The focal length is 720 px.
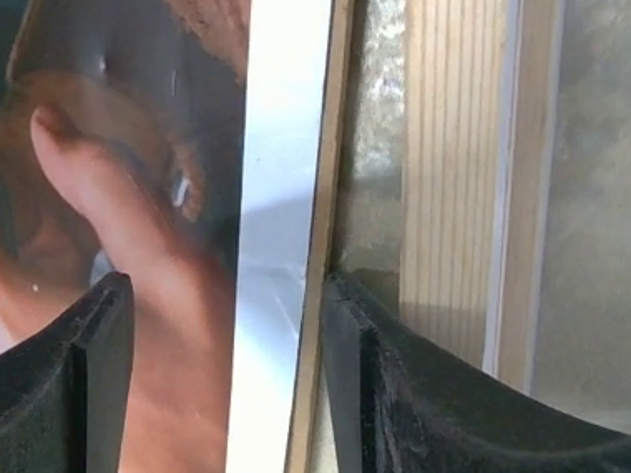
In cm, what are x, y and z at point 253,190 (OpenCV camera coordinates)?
(-1.3, -1.0, 15.0)

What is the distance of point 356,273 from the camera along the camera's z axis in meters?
0.149

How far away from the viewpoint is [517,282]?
13.5cm

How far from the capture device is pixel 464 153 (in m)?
0.128

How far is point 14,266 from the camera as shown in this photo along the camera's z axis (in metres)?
0.193

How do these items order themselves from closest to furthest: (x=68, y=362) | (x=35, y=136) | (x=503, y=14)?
(x=68, y=362)
(x=503, y=14)
(x=35, y=136)

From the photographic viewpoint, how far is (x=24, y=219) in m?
0.185

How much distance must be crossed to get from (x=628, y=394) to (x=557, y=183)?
1.59 inches

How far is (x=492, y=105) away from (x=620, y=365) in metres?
0.052

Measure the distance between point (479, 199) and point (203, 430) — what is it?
93mm

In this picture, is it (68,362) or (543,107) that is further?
(543,107)

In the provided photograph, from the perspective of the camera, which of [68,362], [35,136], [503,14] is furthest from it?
[35,136]

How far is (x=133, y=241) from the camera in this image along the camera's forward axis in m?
0.170

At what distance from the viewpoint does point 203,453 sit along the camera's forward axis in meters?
0.183

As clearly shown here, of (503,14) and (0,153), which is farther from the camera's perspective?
(0,153)

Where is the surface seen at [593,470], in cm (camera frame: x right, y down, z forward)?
(1.6, 1.4, 4.5)

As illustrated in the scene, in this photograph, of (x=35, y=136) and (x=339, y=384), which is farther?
(x=35, y=136)

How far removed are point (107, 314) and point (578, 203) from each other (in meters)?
0.081

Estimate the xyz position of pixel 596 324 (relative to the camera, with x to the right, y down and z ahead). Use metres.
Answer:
(0.049, 0.015, 0.133)

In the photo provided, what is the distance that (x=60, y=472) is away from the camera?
0.270 ft

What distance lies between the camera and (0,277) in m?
0.197

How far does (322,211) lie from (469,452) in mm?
88
